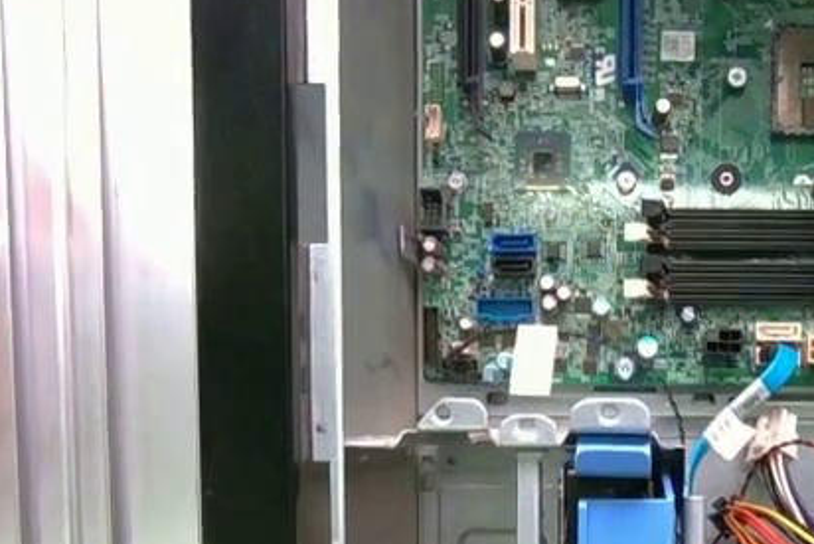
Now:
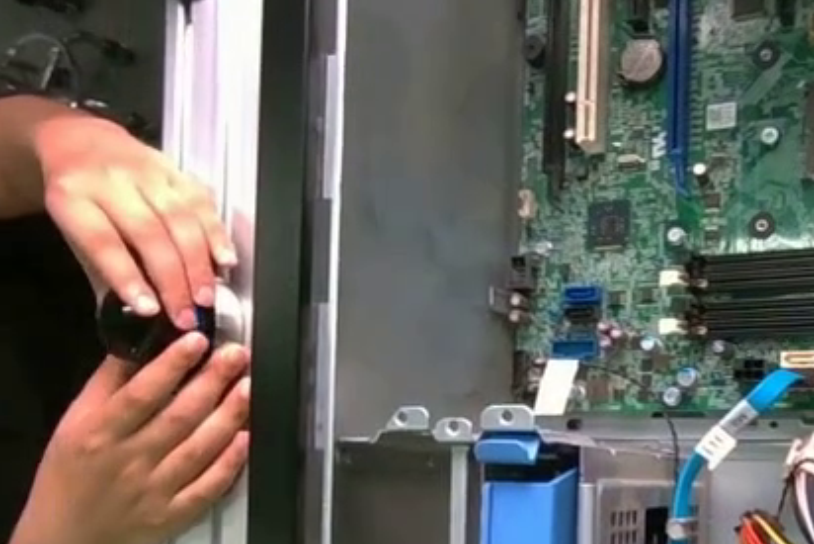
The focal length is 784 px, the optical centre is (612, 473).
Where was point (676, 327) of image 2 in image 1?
[645, 290]
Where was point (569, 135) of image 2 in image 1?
[498, 42]
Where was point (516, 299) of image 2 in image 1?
[430, 244]
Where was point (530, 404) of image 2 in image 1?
[447, 375]
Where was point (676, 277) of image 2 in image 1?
[644, 232]
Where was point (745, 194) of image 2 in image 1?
[707, 141]
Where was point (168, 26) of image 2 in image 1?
out of view
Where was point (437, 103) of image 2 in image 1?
out of view
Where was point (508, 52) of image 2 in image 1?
out of view
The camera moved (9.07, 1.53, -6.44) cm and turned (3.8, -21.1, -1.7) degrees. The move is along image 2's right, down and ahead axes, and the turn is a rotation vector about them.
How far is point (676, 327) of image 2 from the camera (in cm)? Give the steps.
Match in image 1: (645, 290)
Lens distortion: small
With the camera's turn undone = (645, 290) rotated by (-3.8, 21.1, 1.7) degrees = (956, 336)
Shift in x = 956 - 676 = 280 px
Pixels from centre = 956 - 612 = 344 px
Depth = (focal length × move right - pixels from centre × move ahead) / shift = (784 × 9.07 - 344 × (-6.44)) / 280 = (7110.88 - (-2215.36)) / 280 = 9326.24 / 280 = 33.3 cm
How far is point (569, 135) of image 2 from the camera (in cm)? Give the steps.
Match in image 1: (498, 42)
Lens distortion: small
With the camera's turn undone = (498, 42) rotated by (-3.8, 21.1, 1.7) degrees = (802, 102)
Shift in x = 802 - 569 = 233 px
Pixels from centre = 802 - 612 = 190 px
Depth = (focal length × move right - pixels from centre × move ahead) / shift = (784 × 9.07 - 190 × (-6.44)) / 233 = (7110.88 - (-1223.6)) / 233 = 8334.48 / 233 = 35.8 cm
